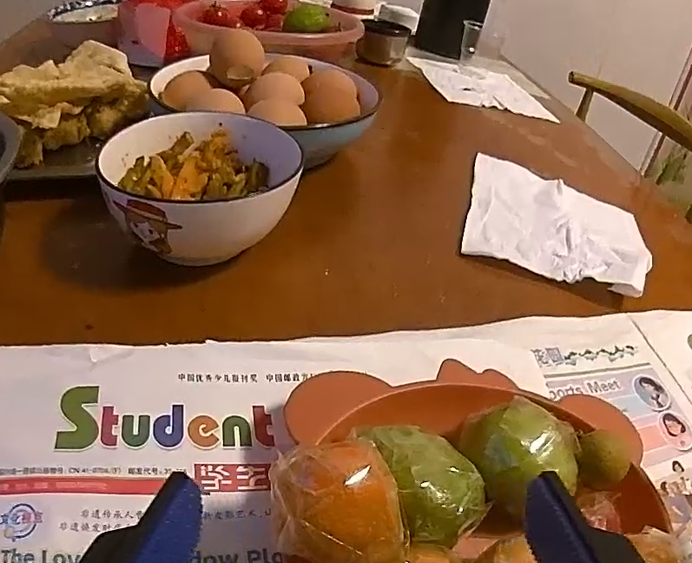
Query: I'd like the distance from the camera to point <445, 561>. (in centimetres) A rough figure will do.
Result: ~14cm
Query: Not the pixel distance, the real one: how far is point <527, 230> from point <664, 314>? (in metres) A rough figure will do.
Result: ~0.12m
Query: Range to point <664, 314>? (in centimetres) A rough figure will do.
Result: ~33cm
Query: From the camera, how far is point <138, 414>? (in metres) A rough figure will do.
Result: ~0.20m
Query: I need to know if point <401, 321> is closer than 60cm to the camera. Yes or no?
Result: yes
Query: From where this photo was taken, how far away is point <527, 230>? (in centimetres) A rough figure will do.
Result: ~38cm
